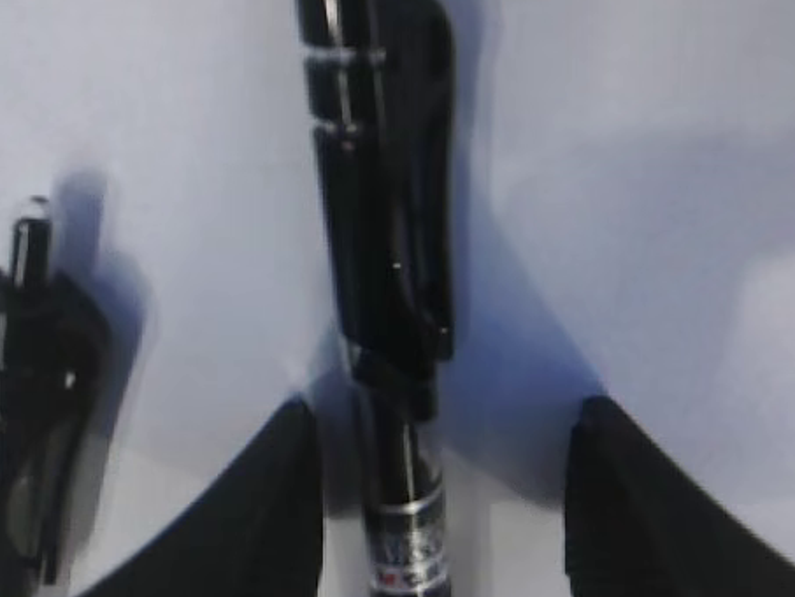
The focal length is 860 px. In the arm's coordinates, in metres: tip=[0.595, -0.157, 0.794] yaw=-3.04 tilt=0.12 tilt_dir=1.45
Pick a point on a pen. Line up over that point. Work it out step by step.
Pen: at (390, 262)
Where the gripper would land: (437, 426)
Error right in the picture ≈ -0.006 m
Error up in the picture ≈ 0.033 m
Picture right, in the arm's axes = (cos(yaw), sin(yaw)) = (cos(-3.04), sin(-3.04)) = (-0.995, -0.101)
Picture up, in the arm's axes = (-sin(yaw), cos(yaw)) = (0.101, -0.995)
Move = error right · picture right + error up · picture up = -0.006 · (-0.995, -0.101) + 0.033 · (0.101, -0.995) = (0.009, -0.032) m
Target = tip + move = (0.595, -0.157) + (0.009, -0.032) = (0.604, -0.189) m
Length of the move = √(0.009² + (-0.032)²) = 0.033 m
Lined up before moving (within 0.02 m)? 0.033 ≥ 0.02, so no
